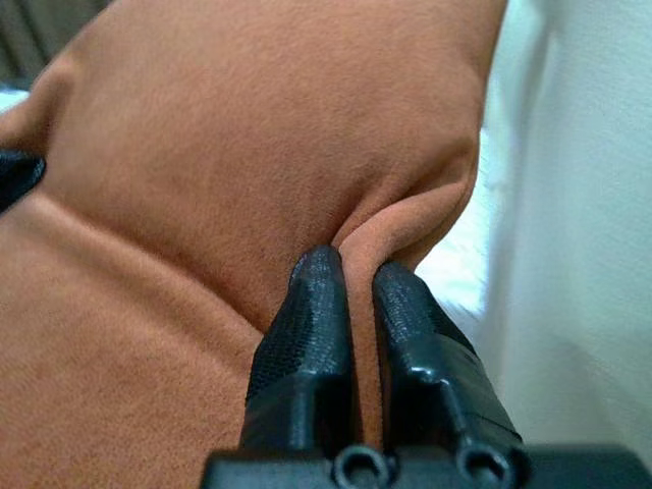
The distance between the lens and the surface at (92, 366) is 93 millimetres.
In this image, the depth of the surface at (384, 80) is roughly 110 millimetres.
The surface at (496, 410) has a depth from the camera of 60 millimetres.
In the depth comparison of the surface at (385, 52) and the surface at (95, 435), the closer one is the surface at (95, 435).
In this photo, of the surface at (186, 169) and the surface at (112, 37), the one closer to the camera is the surface at (186, 169).
